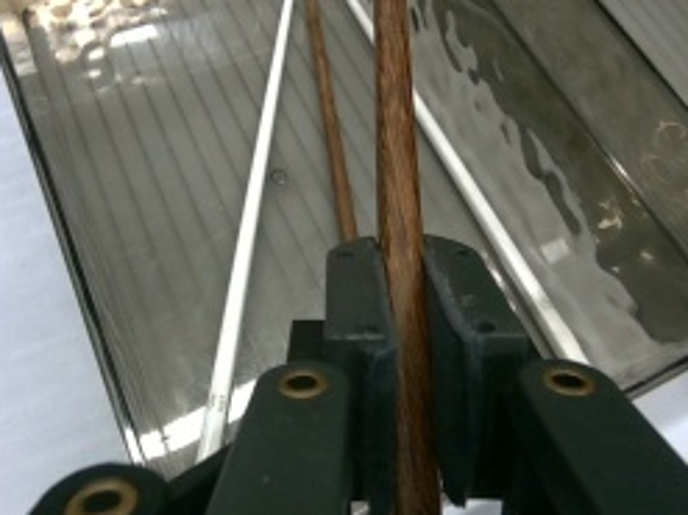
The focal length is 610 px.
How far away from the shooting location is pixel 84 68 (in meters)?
0.259

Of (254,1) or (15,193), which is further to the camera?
(254,1)

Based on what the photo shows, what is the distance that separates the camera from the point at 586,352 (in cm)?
22.9

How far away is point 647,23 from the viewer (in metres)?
0.313

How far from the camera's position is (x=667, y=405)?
0.229m

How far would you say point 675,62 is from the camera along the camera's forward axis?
0.304 metres

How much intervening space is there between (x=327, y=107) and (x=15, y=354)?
0.507 feet

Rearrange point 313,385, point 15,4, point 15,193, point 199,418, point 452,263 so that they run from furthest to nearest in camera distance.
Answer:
point 15,4 → point 15,193 → point 199,418 → point 452,263 → point 313,385

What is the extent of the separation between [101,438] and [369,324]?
0.501ft

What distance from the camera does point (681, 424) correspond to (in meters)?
0.227

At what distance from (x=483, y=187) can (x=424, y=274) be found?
158 mm

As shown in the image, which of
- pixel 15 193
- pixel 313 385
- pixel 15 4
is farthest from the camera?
pixel 15 4

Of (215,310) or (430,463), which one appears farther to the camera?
(215,310)

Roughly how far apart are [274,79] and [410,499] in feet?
0.696

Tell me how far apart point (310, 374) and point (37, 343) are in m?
0.170

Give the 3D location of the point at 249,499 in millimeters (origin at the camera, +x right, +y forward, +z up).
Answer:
(-8, 55, -22)

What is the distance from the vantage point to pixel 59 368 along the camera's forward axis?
20.7 centimetres

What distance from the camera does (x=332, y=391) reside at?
0.233 ft

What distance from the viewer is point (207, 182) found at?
24.2 cm

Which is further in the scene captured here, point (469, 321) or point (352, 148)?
point (352, 148)

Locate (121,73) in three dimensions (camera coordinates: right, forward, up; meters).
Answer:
(-0.096, 0.260, 0.080)

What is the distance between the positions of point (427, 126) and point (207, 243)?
0.106 metres

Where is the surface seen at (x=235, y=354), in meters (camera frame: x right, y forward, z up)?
(-0.037, 0.210, -0.034)
